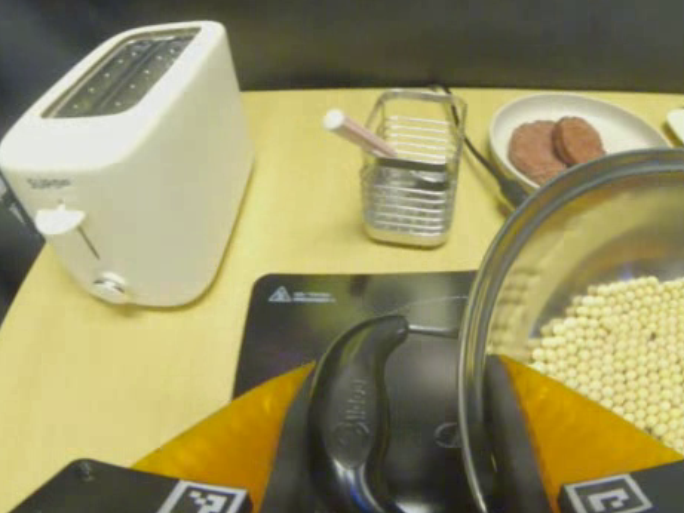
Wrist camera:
(1) How far away does the point at column 129, row 36 sit from the point where this was shot (millimeters)? Roughly is fine.
Solution: ~324 mm
(2) How far away does the cooktop @ column 324, row 307 sit from the point where this was shot (millimeters)? Roughly is fine.
Solution: ~269 mm
(3) How far away does the point at column 229, row 89 sit from the point where this was shot (millimeters)? Roughly is fine.
Solution: ~339 mm
(4) How far away does the point at column 258, row 457 sit from the point where this was shot (millimeters)? Roughly is fine.
Solution: ~102 mm
(5) How far away does the point at column 206, row 132 sit from the point where this was shot (millimeters)? Roughly is fine.
Solution: ~303 mm
